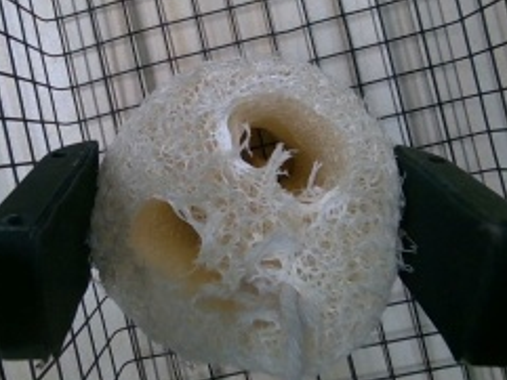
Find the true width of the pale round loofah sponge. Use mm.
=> The estimated width of the pale round loofah sponge is 56 mm.
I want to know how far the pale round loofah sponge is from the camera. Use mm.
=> The image puts the pale round loofah sponge at a depth of 77 mm.
